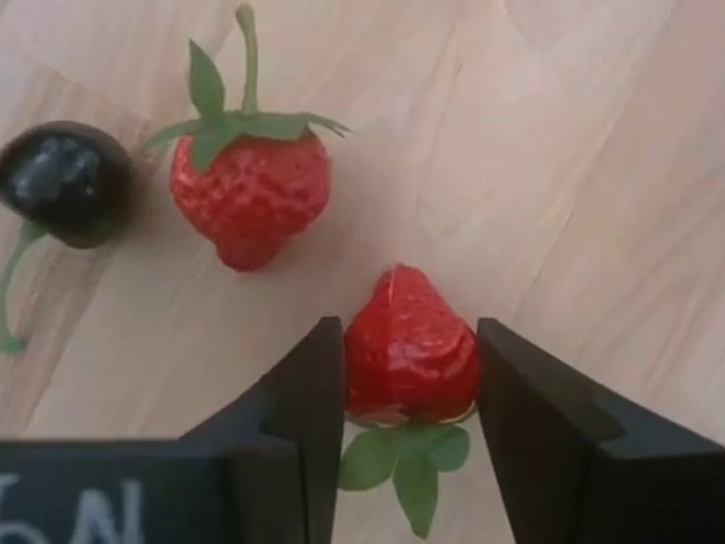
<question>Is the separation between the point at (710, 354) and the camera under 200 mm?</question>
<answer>yes</answer>
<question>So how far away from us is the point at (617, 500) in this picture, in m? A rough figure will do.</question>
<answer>0.05 m</answer>
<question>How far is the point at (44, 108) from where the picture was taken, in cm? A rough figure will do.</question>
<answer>11 cm</answer>
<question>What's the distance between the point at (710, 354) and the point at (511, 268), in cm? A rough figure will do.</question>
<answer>6 cm</answer>
